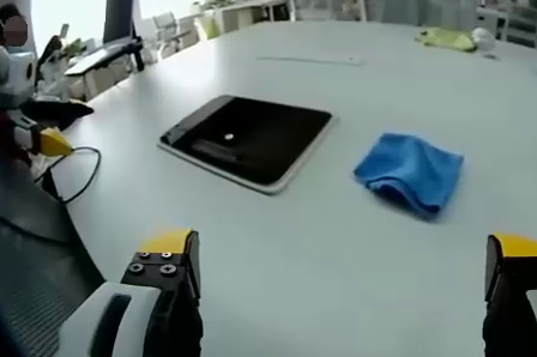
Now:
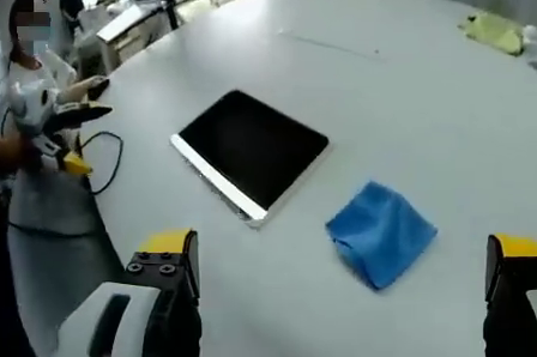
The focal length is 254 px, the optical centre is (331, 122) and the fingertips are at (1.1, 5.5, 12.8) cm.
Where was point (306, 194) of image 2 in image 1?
[319, 158]
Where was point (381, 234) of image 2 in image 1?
[415, 165]
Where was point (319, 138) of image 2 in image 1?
[322, 114]
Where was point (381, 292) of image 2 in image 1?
[431, 218]
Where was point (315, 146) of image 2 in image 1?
[320, 121]
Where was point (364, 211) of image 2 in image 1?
[387, 155]
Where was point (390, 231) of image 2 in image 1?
[422, 162]
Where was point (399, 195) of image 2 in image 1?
[416, 136]
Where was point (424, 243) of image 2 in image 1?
[458, 169]
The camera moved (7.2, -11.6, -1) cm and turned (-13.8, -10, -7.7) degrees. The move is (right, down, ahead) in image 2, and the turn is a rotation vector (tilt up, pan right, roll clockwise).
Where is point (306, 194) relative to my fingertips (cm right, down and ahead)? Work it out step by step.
In image 1: (319, 158)
Lens distortion: small
Without the rotation = (319, 158) rotated by (13.8, 10, 7.7) degrees = (363, 98)
Parallax in y = 98 - 194 = -96 px
Pixels from centre = 98 - 122 = -24 px
Depth = (focal length * move down - pixels from centre * move ahead) / parallax = (254 * (-11.6) - (-24) * (-1)) / (-96) = (-2946.4 - 24) / (-96) = -2970.4 / (-96) = 30.9 cm
Right of the camera ≈ -3.2 cm
Down from the camera ≈ 9.0 cm
Offset = (right, down, depth) - fingertips = (-3.2, 9.0, 30.9) - (1.1, 5.5, 12.8) = (-4.3, 3.5, 18.1) cm
Between the fingers? no
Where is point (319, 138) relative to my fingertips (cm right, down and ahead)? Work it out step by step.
In image 1: (322, 114)
Lens distortion: small
Without the rotation = (322, 114) rotated by (13.8, 10, 7.7) degrees = (373, 53)
Parallax in y = 53 - 138 = -85 px
Pixels from centre = 53 - 122 = -69 px
Depth = (focal length * move down - pixels from centre * move ahead) / parallax = (254 * (-11.6) - (-69) * (-1)) / (-85) = (-2946.4 - 69) / (-85) = -3015.4 / (-85) = 35.5 cm
Right of the camera = (x - centre x) * depth / focal length = (319 - 331) * 35.5 / 254 = -1.7 cm
Down from the camera = (y - centre y) * depth / focal length = (138 - 122) * 35.5 / 254 = 2.2 cm
Offset = (right, down, depth) - fingertips = (-1.7, 2.2, 35.5) - (1.1, 5.5, 12.8) = (-2.8, -3.3, 22.7) cm
Between the fingers? no
